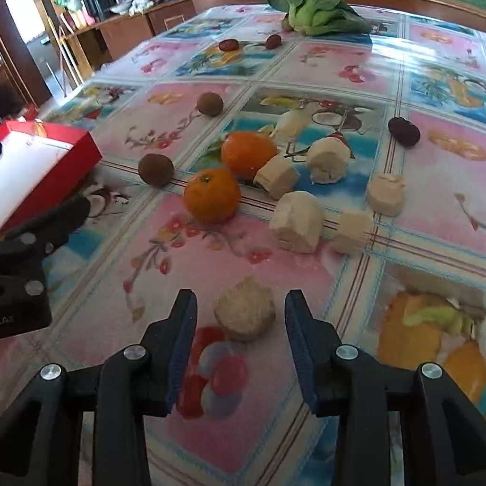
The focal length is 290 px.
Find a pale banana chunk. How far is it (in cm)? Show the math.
Location: (244, 316)
Edge pixels: (219, 326), (272, 296)
Apparent size = sqrt((272 - 219)^2 + (326 - 296)^2) = 61 px
Physical size ≈ 2.6 cm
Distance from the camera = focal length * physical size / apparent size = 290 * 2.6 / 61 = 12.4 cm
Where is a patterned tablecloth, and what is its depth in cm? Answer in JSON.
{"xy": [471, 194], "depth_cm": 14.7}
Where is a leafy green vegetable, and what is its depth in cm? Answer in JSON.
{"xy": [312, 8], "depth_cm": 31.3}
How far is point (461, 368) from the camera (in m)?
0.093
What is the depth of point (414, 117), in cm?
20.1
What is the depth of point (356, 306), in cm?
12.5
